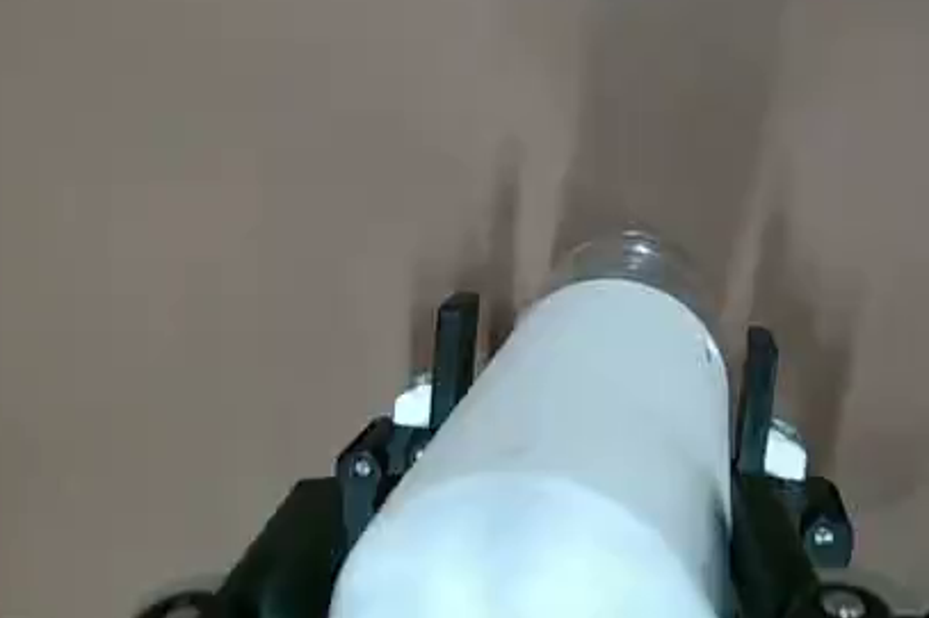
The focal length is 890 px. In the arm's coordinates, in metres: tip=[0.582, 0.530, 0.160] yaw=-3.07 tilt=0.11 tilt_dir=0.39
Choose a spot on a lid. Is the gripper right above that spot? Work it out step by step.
Lid: at (539, 530)
Going straight down, the gripper lands at: (541, 497)
Error right in the picture ≈ 0.007 m
Error up in the picture ≈ 0.016 m (measured parallel to the ground, though from here the point appears below the landing spot)
Picture right, in the arm's axes = (cos(yaw), sin(yaw)) = (cos(-3.07), sin(-3.07)) = (-0.997, -0.072)
Picture up, in the arm's axes = (-sin(yaw), cos(yaw)) = (0.072, -0.997)
Move = error right * picture right + error up * picture up = 0.007 * (-0.997, -0.072) + 0.016 * (0.072, -0.997) = (-0.006, -0.016) m
Goal = tip + move = (0.582, 0.530) + (-0.006, -0.016) = (0.576, 0.514) m
Distance to move = sqrt((-0.006)^2 + (-0.016)^2) = 0.017 m
Lined up (within 0.02 m)? 0.017 < 0.02, so yes
